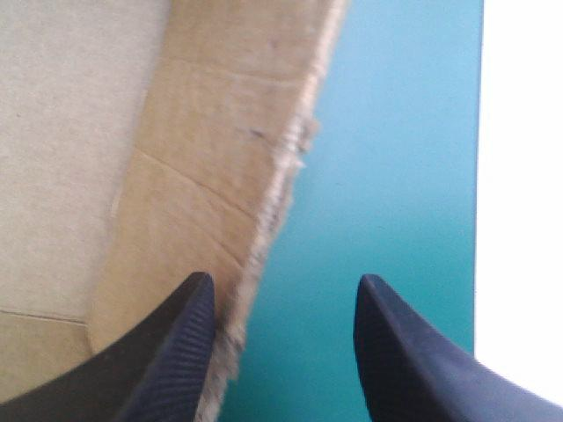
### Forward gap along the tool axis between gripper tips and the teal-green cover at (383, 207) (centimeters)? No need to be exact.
Approx. 11 cm.

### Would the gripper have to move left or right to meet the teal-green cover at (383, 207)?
The answer is right.

